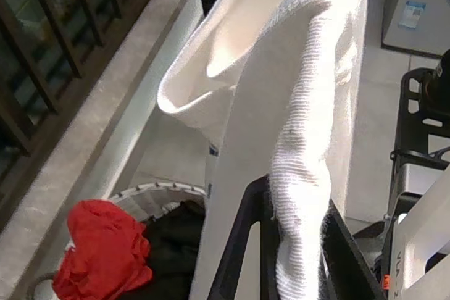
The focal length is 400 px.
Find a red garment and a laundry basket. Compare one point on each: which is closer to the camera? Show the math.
Red garment: at (104, 270), depth ~ 69.6 cm
Laundry basket: at (147, 200), depth ~ 81.8 cm
Compare the depths: 69.6 < 81.8
Closer: red garment
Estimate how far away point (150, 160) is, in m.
1.213
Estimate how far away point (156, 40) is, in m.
1.117
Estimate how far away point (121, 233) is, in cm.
71.7
